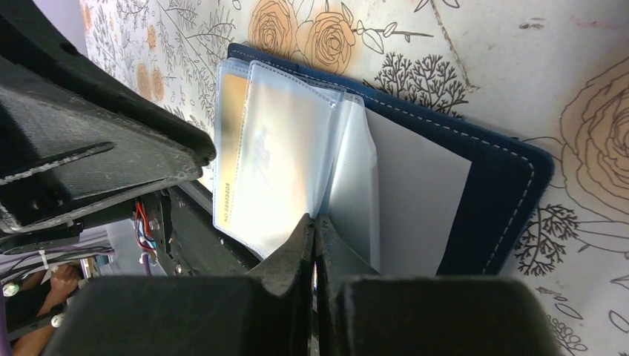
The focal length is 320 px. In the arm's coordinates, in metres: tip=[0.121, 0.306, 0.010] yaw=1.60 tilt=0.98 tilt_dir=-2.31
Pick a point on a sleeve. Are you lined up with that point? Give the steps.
Sleeve: pixel (285, 163)
Spot straight below the gripper: (323, 218)
Offset right in the picture: about -0.012 m
Offset up in the picture: about 0.026 m
Picture right, in the arm's axes = (cos(yaw), sin(yaw)) = (cos(1.60), sin(1.60)) = (-0.029, 1.000)
Picture up, in the arm's axes = (-sin(yaw), cos(yaw)) = (-1.000, -0.029)
Move = offset right * picture right + offset up * picture up = -0.012 * (-0.029, 1.000) + 0.026 * (-1.000, -0.029) = (-0.026, -0.013) m
Goal = tip + move = (0.121, 0.306) + (-0.026, -0.013) = (0.095, 0.293) m
Length of the move = sqrt((-0.026)^2 + (-0.013)^2) = 0.029 m
Lined up (within 0.02 m)? 0.029 >= 0.02, so no
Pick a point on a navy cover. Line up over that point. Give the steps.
Navy cover: pixel (504, 200)
Spot straight below the gripper: (323, 218)
Offset right in the picture: about 0.076 m
Offset up in the picture: about 0.026 m
Picture right, in the arm's axes = (cos(yaw), sin(yaw)) = (cos(1.60), sin(1.60)) = (-0.029, 1.000)
Picture up, in the arm's axes = (-sin(yaw), cos(yaw)) = (-1.000, -0.029)
Move = offset right * picture right + offset up * picture up = 0.076 * (-0.029, 1.000) + 0.026 * (-1.000, -0.029) = (-0.028, 0.075) m
Goal = tip + move = (0.121, 0.306) + (-0.028, 0.075) = (0.093, 0.381) m
Length of the move = sqrt((-0.028)^2 + 0.075^2) = 0.080 m
Already lined up (within 0.02 m)? 0.080 >= 0.02, so no
